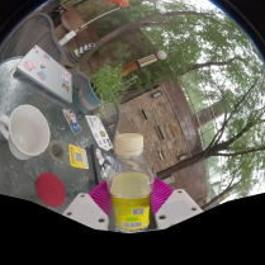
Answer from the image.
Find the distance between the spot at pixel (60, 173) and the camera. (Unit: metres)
Looks like 0.24 metres.
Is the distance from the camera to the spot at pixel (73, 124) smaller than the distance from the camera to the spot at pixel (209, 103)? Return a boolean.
True
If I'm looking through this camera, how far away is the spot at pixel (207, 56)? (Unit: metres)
The spot at pixel (207, 56) sits about 2.08 metres away.
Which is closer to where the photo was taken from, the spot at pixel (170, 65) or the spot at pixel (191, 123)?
the spot at pixel (170, 65)
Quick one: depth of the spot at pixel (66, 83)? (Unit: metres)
Its depth is about 0.39 metres.
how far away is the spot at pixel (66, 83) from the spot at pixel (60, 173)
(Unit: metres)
Estimated: 0.38 metres.
